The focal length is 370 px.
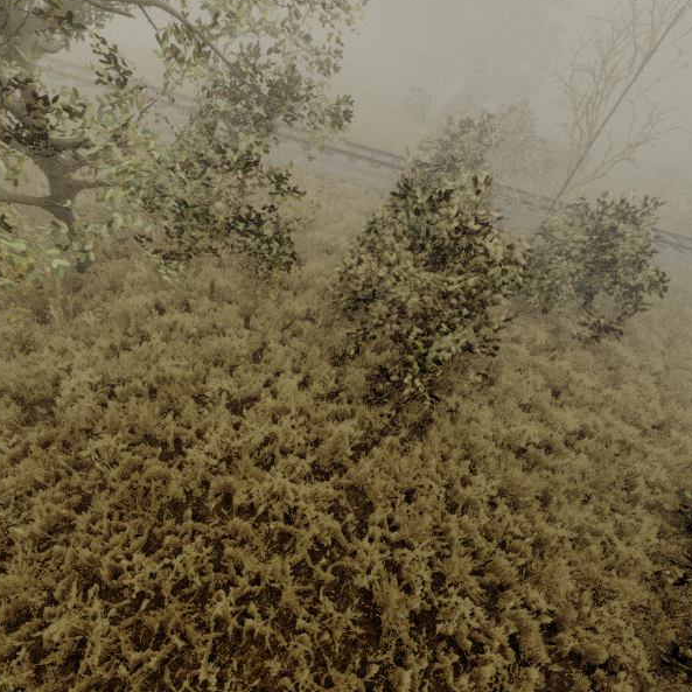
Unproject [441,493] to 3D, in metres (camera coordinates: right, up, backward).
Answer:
(1.58, -2.42, -6.16)

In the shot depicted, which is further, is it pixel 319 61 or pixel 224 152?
pixel 319 61

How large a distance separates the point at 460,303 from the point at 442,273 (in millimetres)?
571

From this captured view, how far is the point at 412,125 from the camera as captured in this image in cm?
2507

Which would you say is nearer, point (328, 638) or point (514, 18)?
point (328, 638)

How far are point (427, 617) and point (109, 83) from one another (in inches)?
299

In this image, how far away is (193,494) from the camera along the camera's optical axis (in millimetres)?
5176

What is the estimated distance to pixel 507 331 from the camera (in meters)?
9.56

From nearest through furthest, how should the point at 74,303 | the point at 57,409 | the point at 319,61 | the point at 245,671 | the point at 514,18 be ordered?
the point at 245,671
the point at 57,409
the point at 74,303
the point at 319,61
the point at 514,18

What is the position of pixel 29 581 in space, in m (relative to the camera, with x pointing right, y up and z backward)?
(-3.35, -2.50, -3.93)

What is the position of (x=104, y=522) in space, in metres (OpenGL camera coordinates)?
(-2.85, -2.07, -4.37)

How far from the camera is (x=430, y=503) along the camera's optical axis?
564cm

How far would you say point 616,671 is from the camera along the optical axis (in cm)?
486

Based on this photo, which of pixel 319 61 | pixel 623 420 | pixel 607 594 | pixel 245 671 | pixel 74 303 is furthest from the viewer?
pixel 623 420

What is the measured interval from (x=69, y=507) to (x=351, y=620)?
3795 mm

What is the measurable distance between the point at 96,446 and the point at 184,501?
138 cm

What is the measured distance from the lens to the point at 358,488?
230 inches

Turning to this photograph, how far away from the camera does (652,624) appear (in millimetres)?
4981

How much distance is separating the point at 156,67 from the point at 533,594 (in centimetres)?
2831

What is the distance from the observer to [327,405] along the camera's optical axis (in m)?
6.88

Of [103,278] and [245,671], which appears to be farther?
[103,278]

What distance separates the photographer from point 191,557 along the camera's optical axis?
4650mm
